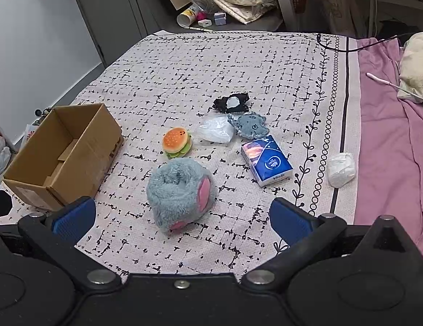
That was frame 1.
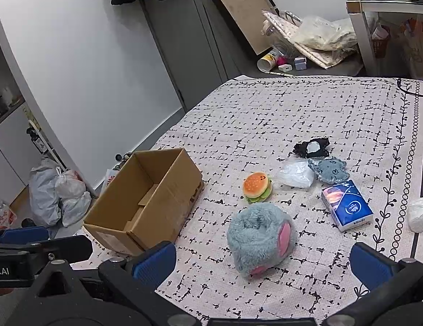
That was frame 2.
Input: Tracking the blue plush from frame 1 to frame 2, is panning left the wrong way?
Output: Yes
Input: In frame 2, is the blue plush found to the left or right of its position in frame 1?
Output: Right
